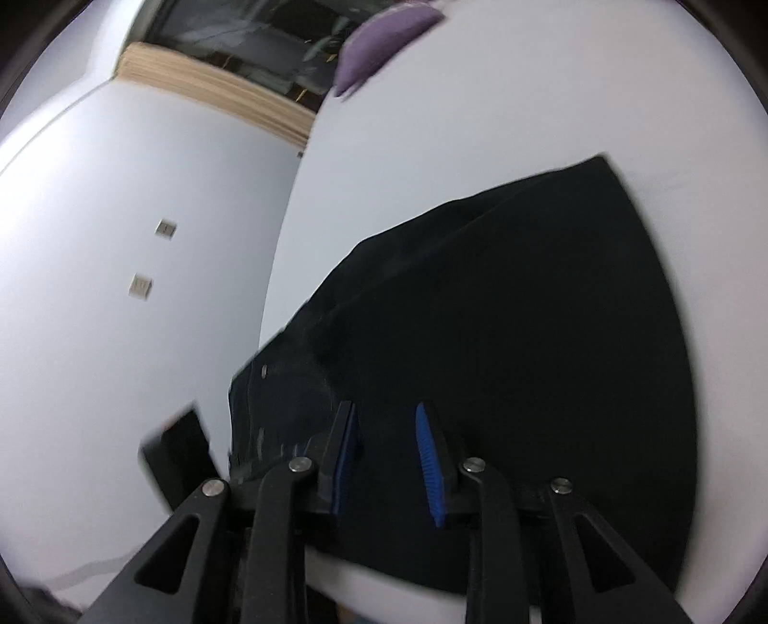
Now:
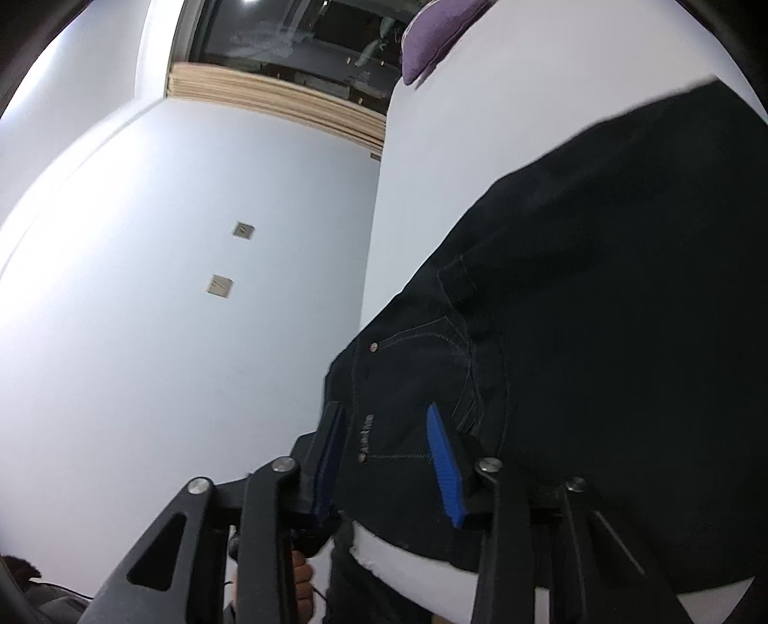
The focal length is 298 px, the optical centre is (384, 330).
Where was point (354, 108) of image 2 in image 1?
[290, 105]
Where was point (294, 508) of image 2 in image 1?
on the gripper
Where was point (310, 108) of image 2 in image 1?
[247, 102]
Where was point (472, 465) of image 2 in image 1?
on the gripper
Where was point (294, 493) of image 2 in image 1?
on the gripper
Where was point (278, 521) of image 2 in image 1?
on the gripper
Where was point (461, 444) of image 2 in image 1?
on the gripper
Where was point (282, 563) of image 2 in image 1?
on the gripper
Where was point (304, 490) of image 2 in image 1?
on the gripper
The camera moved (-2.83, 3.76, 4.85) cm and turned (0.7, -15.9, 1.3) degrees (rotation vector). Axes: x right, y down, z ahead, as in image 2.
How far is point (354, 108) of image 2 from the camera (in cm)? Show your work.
In image 1: (290, 105)
Lens distortion: too large to triangulate
Depth ≈ 206.3 cm
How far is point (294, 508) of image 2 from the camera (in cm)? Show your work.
In image 1: it moves with the camera, so can't triangulate
Depth ≈ 6.3 cm
